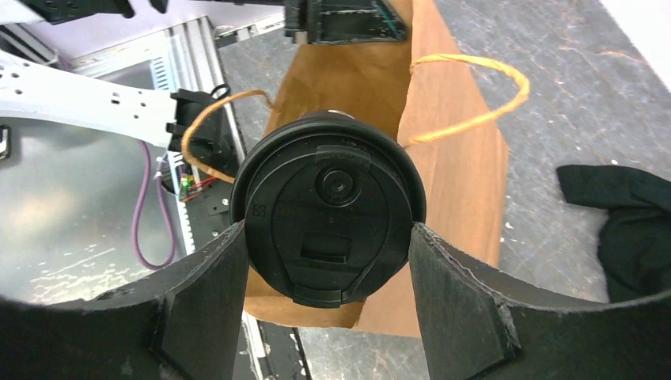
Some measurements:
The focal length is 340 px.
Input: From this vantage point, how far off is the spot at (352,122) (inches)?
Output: Around 5.4 in
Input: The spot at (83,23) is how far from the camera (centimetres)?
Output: Around 62.1 cm
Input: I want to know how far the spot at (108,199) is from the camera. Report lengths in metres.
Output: Around 0.577 m
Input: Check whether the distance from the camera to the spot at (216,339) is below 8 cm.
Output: Nope
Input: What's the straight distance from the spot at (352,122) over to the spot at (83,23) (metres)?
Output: Around 0.727 m
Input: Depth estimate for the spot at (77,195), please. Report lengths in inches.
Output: Around 23.0 in
